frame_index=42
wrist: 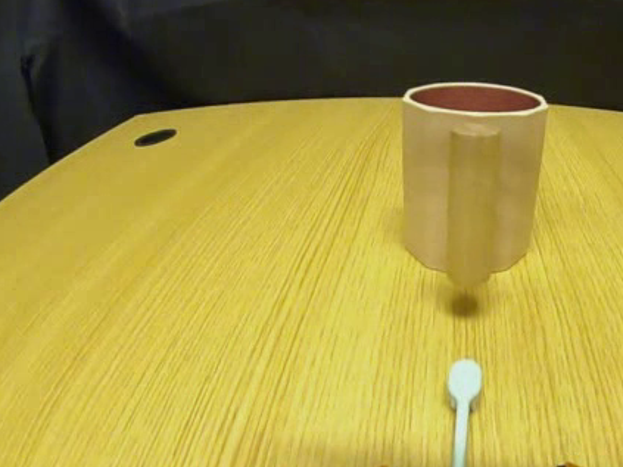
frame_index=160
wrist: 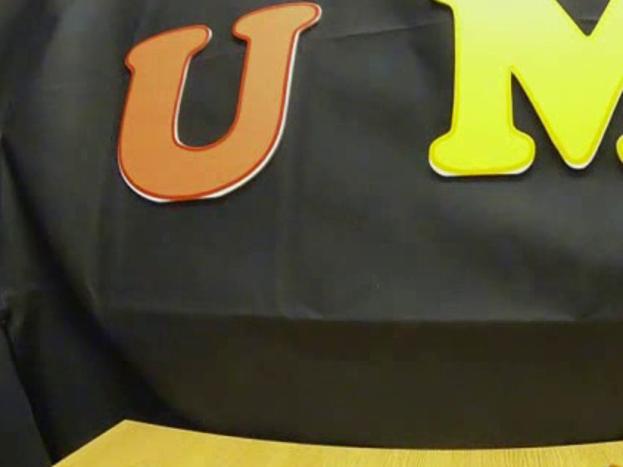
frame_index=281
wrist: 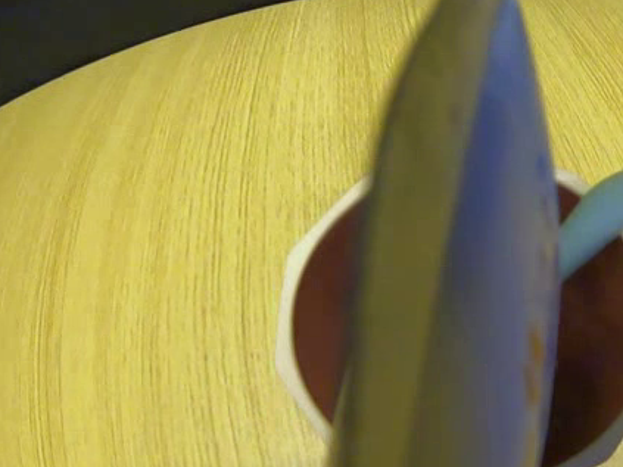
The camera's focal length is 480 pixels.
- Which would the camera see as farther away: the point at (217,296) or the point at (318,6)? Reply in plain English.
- The point at (318,6) lies farther out.
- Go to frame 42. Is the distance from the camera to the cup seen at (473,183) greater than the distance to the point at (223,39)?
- No.
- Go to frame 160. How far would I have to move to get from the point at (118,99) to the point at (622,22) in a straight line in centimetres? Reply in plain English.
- Around 63.7 centimeters.
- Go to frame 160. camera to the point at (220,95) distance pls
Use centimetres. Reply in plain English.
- Around 54.9 centimeters.
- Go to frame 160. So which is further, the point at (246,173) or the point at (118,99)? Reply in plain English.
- The point at (118,99), I'd say.
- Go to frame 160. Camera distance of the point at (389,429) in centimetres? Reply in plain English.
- Depth: 46.8 centimeters.
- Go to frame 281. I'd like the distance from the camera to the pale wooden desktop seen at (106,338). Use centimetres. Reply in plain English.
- Its depth is about 30.5 centimeters.
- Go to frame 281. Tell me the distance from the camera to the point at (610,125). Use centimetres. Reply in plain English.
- About 27.5 centimeters.
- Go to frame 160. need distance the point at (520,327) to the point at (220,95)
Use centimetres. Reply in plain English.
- Estimated: 45.4 centimeters.
